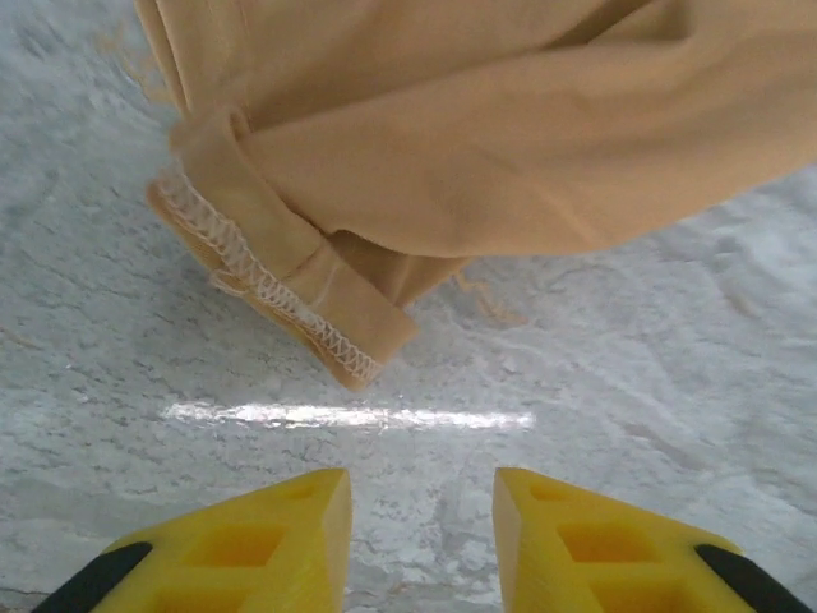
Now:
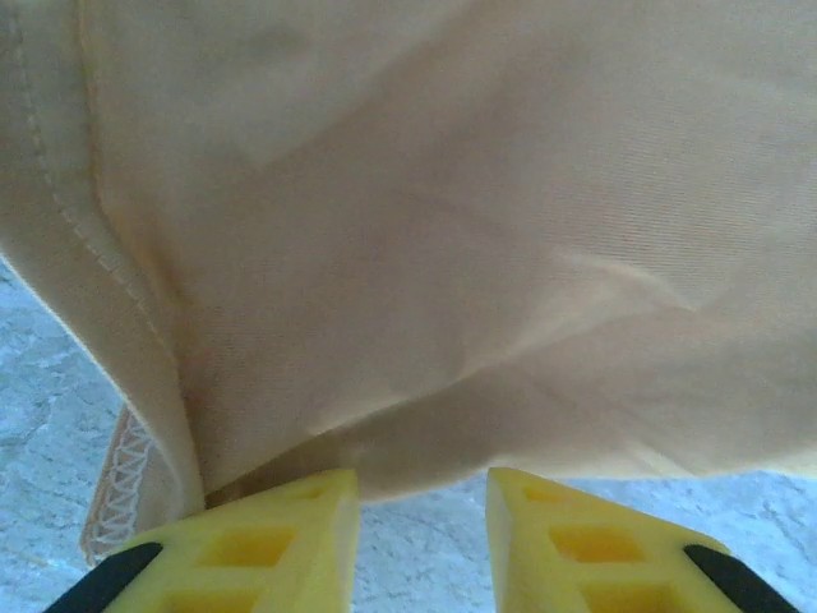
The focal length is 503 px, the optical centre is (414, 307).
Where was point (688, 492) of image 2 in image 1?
[581, 308]
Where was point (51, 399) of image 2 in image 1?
[62, 170]
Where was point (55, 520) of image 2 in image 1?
[48, 297]
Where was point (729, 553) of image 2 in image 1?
on the gripper
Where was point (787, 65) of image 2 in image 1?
out of view
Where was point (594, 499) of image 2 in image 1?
on the gripper
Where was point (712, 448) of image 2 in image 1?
[594, 262]
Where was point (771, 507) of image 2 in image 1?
[644, 329]
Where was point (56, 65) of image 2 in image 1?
out of view
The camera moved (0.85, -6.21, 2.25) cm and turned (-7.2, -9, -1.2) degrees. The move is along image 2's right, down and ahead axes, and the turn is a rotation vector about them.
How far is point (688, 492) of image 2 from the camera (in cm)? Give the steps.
In image 1: (581, 308)
Lens distortion: small
Without the rotation = (581, 308) rotated by (7.2, 9, 1.2) degrees = (677, 247)
Shift in y = 247 - 492 = -245 px
Pixels from centre = 247 - 307 = -60 px
Depth = (focal length · move down - pixels from centre · move ahead) / shift = (503 · (-6.21) - (-60) · 2.25) / (-245) = (-3123.63 - (-135)) / (-245) = -2988.63 / (-245) = 12.2 cm
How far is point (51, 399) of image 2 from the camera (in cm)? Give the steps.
In image 1: (62, 170)
Lens distortion: small
Without the rotation = (62, 170) rotated by (7.2, 9, 1.2) degrees = (161, 109)
Shift in y = 109 - 399 = -290 px
Pixels from centre = 109 - 307 = -198 px
Depth = (focal length · move down - pixels from centre · move ahead) / shift = (503 · (-6.21) - (-198) · 2.25) / (-290) = (-3123.63 - (-445.5)) / (-290) = -2678.13 / (-290) = 9.2 cm
